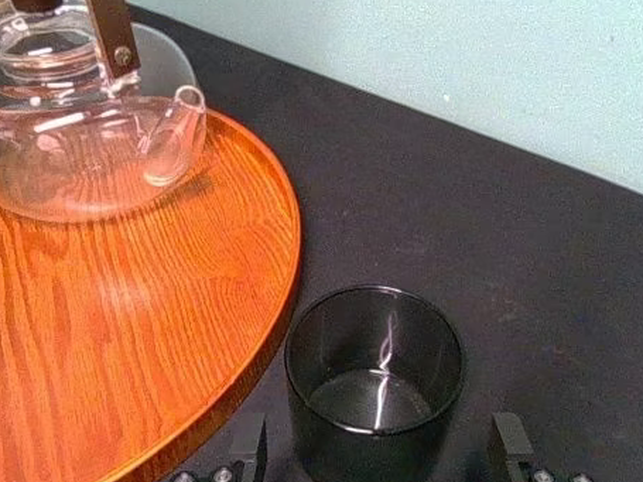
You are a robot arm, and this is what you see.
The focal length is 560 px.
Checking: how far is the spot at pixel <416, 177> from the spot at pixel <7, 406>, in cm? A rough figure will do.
~26 cm
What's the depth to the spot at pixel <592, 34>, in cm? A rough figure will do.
~33 cm
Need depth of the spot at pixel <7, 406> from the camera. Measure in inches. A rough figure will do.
~10 in
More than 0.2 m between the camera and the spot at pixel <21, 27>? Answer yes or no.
yes
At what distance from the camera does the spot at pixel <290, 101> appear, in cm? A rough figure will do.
~45 cm
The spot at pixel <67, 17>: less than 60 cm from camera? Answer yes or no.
yes
